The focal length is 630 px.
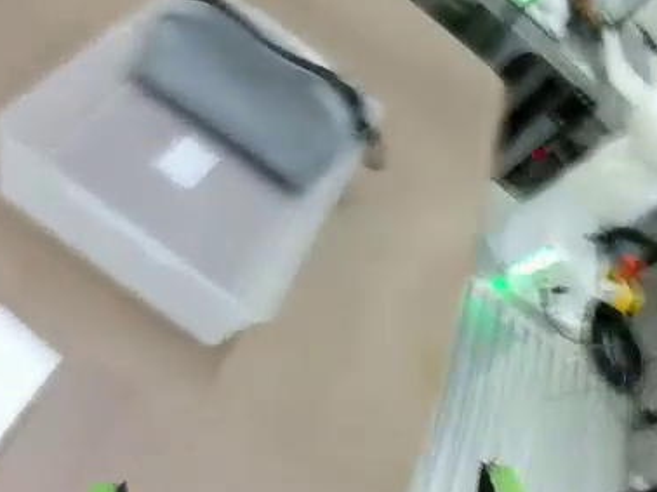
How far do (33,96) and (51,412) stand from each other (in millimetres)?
207

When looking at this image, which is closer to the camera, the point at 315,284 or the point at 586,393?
the point at 315,284

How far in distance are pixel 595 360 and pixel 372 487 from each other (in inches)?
25.04

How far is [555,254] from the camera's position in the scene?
0.861 meters

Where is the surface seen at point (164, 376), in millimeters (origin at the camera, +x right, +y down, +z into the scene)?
(-110, 87, 407)

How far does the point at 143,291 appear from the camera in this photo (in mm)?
420

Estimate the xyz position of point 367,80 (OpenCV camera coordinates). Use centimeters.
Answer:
(4.8, -19.4, 72.7)

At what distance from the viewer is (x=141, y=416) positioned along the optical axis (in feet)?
1.257

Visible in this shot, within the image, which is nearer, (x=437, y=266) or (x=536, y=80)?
(x=437, y=266)

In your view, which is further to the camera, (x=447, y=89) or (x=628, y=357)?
(x=628, y=357)

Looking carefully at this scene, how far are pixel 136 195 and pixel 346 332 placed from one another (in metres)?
0.201

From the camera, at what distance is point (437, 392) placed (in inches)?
21.10

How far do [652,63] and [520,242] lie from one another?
67.98 inches

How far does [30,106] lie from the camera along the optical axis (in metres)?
0.382

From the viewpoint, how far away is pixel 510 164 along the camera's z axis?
6.136 ft

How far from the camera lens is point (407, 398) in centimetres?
51.4

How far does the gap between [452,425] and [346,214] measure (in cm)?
30.1

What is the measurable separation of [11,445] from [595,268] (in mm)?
818

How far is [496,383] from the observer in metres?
0.791

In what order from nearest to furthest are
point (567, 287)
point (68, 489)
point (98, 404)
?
point (68, 489), point (98, 404), point (567, 287)

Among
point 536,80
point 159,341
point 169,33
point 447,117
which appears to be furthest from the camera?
point 536,80

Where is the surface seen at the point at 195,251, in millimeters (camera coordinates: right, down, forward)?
(-100, 3, 471)

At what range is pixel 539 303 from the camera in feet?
2.952
